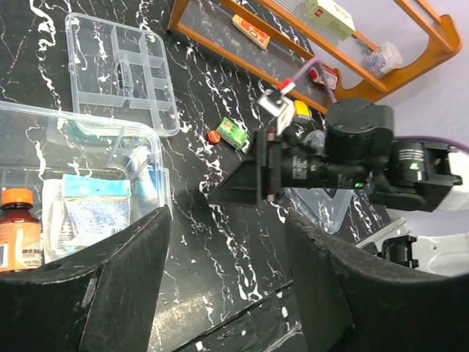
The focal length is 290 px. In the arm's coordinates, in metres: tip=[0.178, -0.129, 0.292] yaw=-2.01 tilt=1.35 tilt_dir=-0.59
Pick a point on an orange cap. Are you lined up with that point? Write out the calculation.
Orange cap: pixel (13, 194)
Going straight down, the gripper lands at: (104, 269)
Gap right in the image ≈ -0.113 m
Gap up in the image ≈ 0.065 m
Image right, in the arm's axes = (cos(yaw), sin(yaw)) = (cos(-2.01), sin(-2.01)) = (-0.425, -0.905)
Image up, in the arm's axes = (-sin(yaw), cos(yaw)) = (0.905, -0.425)
Move = gap right × image right + gap up × image up = -0.113 × (-0.425, -0.905) + 0.065 × (0.905, -0.425) = (0.107, 0.075) m
Target = tip + move = (0.178, -0.129) + (0.107, 0.075) = (0.285, -0.054) m
Length of the move = √(0.107² + 0.075²) = 0.131 m
Lined up (within 0.02 m)? 0.131 ≥ 0.02, so no
